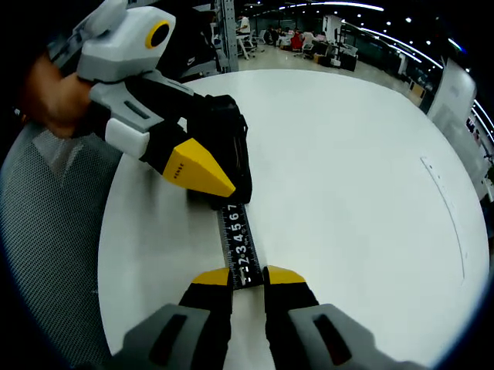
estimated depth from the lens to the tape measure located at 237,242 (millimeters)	123
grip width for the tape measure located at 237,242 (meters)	0.024
